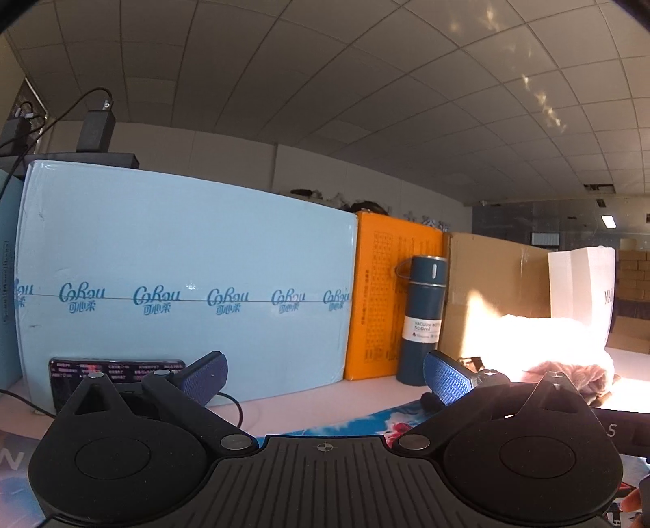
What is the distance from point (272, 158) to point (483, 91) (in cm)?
282.2

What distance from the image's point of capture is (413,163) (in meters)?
4.092

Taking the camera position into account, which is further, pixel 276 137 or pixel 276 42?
pixel 276 137

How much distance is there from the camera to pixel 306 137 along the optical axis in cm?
362.2

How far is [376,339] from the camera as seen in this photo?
20.01 inches

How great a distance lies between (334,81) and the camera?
2.338 meters

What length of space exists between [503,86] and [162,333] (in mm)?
2880

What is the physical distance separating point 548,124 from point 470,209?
3485mm

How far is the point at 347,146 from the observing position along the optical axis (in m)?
3.812

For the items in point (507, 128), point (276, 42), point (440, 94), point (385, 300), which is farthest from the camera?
point (507, 128)

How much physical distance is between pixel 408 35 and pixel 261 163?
2.688 metres

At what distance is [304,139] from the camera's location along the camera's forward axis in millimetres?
3688

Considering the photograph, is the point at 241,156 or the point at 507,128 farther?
the point at 241,156

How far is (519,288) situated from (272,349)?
52.5 cm

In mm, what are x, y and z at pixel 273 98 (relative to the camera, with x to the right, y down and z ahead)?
(-545, -1854, 2683)

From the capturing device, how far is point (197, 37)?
162.1 cm

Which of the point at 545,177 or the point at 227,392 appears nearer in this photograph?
the point at 227,392

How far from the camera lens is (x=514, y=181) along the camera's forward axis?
3878mm

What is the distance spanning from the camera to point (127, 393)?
8.0 centimetres

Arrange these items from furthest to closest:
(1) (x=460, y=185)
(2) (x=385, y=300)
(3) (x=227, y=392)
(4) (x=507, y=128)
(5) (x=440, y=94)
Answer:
(1) (x=460, y=185)
(4) (x=507, y=128)
(5) (x=440, y=94)
(2) (x=385, y=300)
(3) (x=227, y=392)

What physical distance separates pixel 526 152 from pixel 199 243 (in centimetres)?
399.0

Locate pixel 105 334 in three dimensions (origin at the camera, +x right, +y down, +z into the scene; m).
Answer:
(-0.228, 0.057, 0.249)

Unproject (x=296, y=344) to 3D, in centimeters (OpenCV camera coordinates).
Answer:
(-4.1, 8.9, 41.2)
